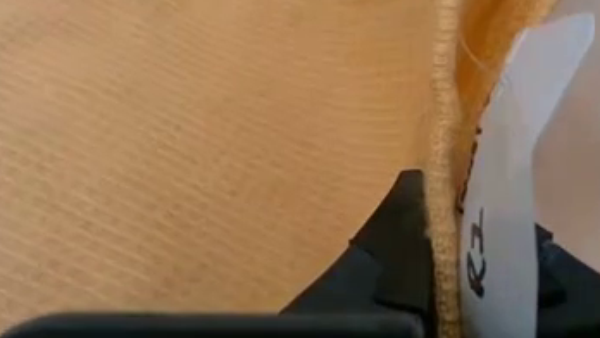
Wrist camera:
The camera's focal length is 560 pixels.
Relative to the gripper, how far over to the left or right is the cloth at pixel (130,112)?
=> left by 8.2 cm
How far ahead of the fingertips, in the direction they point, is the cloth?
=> about 5.4 cm
